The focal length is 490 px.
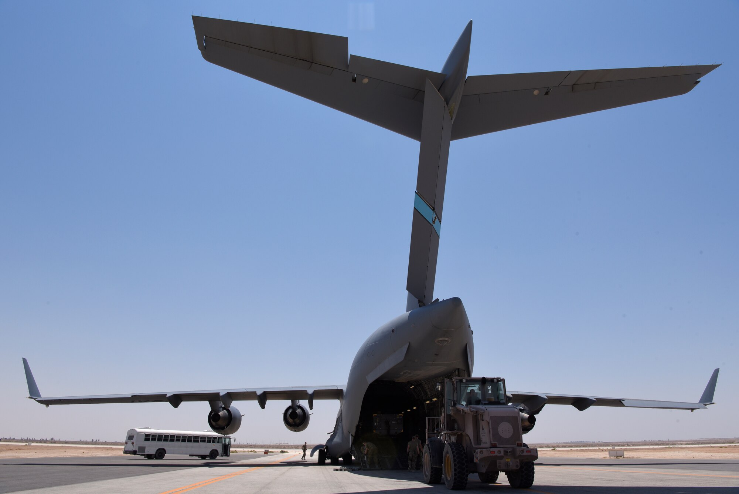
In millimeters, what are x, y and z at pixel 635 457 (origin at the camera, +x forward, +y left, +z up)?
(25750, -14074, -11115)

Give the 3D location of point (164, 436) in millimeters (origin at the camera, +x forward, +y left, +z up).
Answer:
(28438, 11984, -11045)

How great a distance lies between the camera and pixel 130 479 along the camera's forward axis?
10.8 m

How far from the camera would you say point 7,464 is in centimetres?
1720

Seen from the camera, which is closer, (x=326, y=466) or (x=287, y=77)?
(x=287, y=77)

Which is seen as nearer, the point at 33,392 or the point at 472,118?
the point at 472,118

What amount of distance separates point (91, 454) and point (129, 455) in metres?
3.53

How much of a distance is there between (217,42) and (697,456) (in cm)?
2829

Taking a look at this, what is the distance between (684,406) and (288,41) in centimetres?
2137

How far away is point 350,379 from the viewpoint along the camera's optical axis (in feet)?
45.9

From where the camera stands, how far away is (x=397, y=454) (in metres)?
16.2

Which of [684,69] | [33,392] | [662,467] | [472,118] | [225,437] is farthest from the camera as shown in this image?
[225,437]

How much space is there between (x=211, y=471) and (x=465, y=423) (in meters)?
8.58

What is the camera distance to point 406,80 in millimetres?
9570

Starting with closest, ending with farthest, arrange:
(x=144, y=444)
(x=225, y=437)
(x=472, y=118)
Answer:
(x=472, y=118) → (x=144, y=444) → (x=225, y=437)

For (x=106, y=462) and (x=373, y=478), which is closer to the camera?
(x=373, y=478)

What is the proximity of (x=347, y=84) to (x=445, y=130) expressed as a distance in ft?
6.99

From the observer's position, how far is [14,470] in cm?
1373

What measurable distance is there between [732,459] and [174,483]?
67.6ft

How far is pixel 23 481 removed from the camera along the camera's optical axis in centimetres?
993

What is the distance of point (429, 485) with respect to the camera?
9.05 meters

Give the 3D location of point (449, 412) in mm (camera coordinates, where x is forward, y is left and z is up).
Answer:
(9531, -1565, -3232)

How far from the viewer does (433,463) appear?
903 centimetres
